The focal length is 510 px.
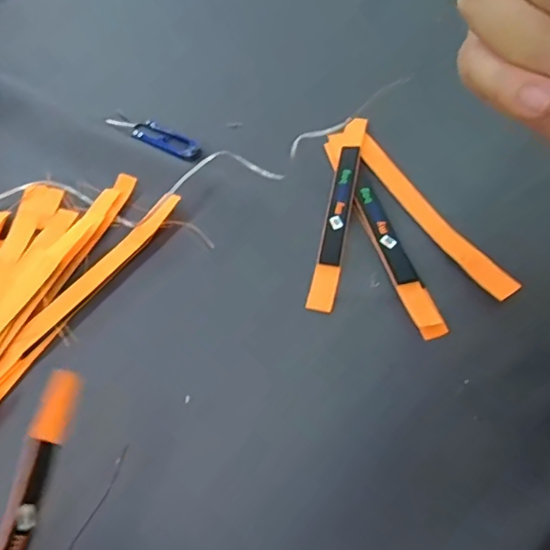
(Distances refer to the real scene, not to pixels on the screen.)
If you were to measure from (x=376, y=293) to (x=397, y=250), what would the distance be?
46 mm

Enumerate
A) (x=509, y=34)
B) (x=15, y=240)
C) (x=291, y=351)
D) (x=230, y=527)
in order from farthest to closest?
(x=15, y=240) > (x=291, y=351) > (x=230, y=527) > (x=509, y=34)

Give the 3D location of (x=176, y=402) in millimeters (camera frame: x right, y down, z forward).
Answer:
(-72, 93, 373)

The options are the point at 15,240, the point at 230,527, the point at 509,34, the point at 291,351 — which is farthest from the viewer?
the point at 15,240

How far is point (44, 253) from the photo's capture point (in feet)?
1.43

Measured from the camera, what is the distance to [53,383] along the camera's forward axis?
327 mm

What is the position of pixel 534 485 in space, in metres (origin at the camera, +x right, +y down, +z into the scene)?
(0.169, 0.137, 0.337)

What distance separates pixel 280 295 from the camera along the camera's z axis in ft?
1.38

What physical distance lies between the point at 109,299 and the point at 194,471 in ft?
0.52

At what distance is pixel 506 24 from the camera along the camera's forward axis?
15.9 cm

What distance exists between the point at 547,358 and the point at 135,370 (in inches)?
11.90

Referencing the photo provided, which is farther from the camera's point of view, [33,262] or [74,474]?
[33,262]

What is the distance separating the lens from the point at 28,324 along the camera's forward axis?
39.6 cm

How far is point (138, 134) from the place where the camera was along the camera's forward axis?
52.1cm

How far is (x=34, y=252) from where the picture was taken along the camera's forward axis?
43.6 cm

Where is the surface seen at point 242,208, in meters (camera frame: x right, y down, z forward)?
(-0.029, -0.059, 0.450)

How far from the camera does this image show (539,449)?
34.4 cm

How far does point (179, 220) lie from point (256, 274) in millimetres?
88

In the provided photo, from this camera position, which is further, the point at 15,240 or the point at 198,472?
the point at 15,240

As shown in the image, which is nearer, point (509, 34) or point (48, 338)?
point (509, 34)

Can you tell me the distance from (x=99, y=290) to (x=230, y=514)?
0.21 metres

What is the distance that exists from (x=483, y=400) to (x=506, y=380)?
0.02 m

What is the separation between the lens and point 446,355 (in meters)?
0.39
